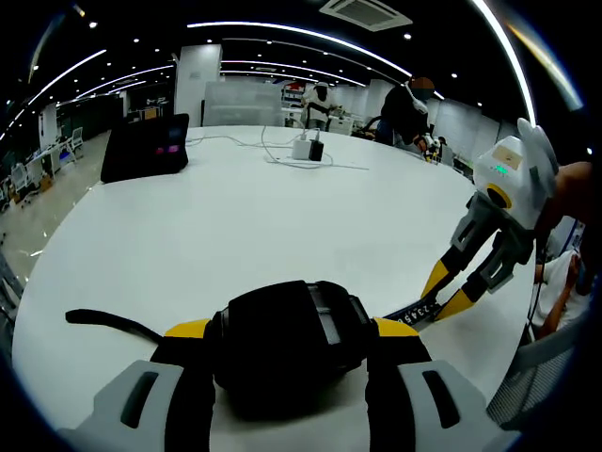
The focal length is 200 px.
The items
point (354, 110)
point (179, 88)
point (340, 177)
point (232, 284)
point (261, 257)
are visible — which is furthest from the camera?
point (354, 110)

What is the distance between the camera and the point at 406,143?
1.235 meters

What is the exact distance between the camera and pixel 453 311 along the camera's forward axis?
5.51 inches

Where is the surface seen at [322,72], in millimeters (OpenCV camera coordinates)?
(820, -5132, 4987)

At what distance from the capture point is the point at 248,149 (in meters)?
0.550

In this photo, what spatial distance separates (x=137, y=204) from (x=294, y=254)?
0.274 meters

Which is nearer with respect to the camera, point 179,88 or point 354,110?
point 179,88

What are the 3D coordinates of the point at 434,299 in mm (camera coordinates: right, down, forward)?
(153, 78, 174)

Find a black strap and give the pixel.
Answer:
(107, 323)

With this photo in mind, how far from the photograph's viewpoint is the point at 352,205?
1.137 feet

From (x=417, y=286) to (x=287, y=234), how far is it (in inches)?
7.11

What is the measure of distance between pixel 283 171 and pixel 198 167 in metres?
0.196

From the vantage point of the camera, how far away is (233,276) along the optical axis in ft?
0.613

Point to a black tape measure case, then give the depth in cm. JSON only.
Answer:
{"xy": [288, 339], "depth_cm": 7.3}

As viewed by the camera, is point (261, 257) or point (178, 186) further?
point (178, 186)

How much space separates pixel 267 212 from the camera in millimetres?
288

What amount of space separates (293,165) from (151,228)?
35.3 centimetres

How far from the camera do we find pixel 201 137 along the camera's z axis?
632 millimetres

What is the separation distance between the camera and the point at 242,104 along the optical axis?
0.942 m
